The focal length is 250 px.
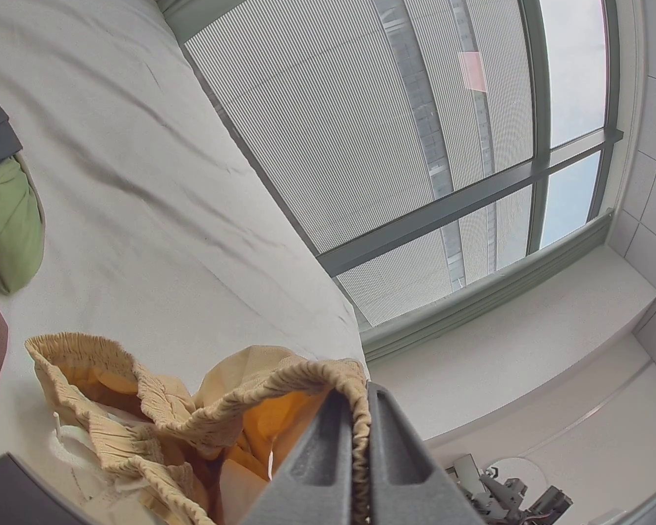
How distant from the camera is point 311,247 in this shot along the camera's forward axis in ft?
5.063

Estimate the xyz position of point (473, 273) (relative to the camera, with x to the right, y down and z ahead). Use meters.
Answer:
(1.149, 0.094, 1.824)

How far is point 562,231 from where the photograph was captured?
5.841ft

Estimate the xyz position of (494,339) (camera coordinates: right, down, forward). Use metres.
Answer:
(1.391, 0.668, 1.841)

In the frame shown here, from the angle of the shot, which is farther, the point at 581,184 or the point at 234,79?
the point at 581,184

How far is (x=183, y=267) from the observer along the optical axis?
0.439m

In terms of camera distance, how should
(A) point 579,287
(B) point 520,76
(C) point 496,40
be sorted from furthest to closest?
(A) point 579,287
(B) point 520,76
(C) point 496,40

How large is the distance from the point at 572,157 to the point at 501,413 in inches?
87.66

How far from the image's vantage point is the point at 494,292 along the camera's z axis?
5.922 ft

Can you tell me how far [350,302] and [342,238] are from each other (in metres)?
0.486

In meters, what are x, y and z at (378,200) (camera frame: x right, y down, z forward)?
(0.288, -0.356, 1.419)

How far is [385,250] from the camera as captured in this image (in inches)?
59.05

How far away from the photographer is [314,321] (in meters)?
0.956

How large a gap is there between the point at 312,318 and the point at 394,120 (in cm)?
100.5

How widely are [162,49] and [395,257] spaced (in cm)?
152.6

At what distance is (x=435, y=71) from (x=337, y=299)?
131.4cm

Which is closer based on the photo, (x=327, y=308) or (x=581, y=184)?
(x=327, y=308)

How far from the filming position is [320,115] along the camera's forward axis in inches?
41.90

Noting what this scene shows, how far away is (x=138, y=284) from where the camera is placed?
33.2cm

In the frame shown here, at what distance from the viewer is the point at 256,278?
0.691 metres

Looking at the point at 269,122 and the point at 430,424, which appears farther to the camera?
the point at 430,424

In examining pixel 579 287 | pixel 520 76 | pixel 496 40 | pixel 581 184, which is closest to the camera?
pixel 496 40

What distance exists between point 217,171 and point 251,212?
180 millimetres
